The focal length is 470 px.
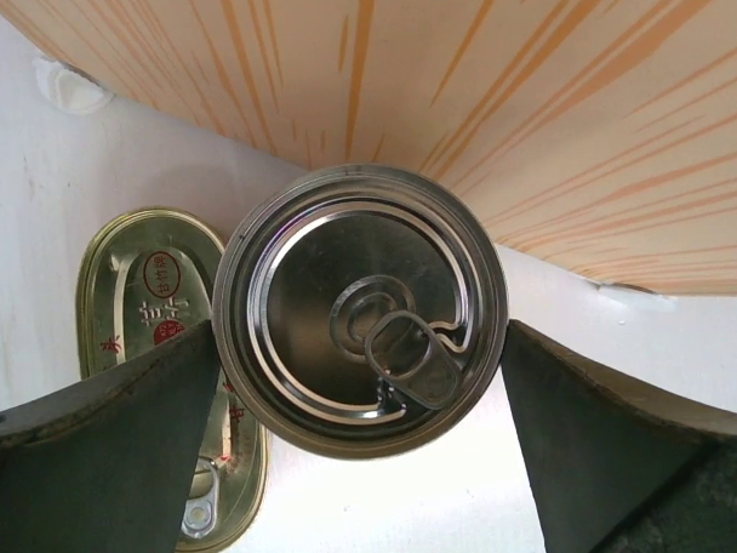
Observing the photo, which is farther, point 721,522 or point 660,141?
point 660,141

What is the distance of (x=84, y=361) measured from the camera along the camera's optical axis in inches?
7.43

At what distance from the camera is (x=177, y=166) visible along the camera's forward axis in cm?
23.6

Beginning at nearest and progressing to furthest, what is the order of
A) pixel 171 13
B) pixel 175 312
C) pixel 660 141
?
pixel 660 141 < pixel 171 13 < pixel 175 312

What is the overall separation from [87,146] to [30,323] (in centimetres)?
9.2

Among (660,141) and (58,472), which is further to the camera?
(660,141)

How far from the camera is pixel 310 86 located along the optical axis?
0.460 feet

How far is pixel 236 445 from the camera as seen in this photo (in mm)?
197

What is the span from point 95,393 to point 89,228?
0.571 ft

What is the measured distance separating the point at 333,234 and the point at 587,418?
0.076 m

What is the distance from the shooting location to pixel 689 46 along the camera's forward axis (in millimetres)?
73

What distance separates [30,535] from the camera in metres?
0.068

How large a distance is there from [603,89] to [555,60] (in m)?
0.012

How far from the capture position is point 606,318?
0.257m

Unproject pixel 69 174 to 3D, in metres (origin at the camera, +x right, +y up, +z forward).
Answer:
(-0.149, 0.051, 0.232)

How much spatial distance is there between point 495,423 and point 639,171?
16.9cm

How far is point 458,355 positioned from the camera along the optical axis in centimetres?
13.3

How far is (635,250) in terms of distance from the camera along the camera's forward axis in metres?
0.176

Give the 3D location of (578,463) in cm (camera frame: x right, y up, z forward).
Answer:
(4.3, -3.8, 9.5)

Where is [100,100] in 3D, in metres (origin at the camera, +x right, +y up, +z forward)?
(-0.132, 0.087, 0.228)

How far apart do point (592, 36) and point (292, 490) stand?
232mm

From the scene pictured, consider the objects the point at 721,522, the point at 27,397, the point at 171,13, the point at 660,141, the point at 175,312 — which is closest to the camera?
the point at 721,522
